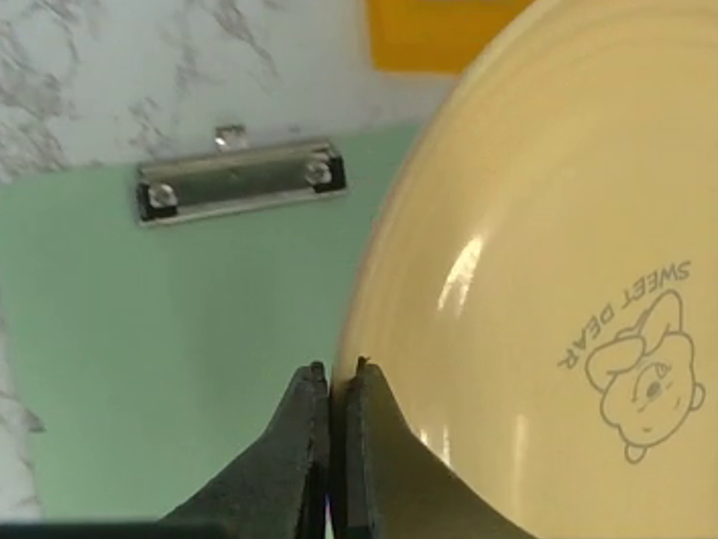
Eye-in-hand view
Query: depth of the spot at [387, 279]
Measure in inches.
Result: Around 5.8 inches
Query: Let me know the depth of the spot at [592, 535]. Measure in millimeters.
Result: Around 196 millimeters
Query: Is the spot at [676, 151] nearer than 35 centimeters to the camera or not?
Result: Yes
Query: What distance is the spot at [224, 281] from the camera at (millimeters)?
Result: Around 356 millimeters
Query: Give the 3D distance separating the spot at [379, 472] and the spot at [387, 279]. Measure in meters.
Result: Around 0.060 meters
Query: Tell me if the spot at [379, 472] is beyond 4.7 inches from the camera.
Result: No
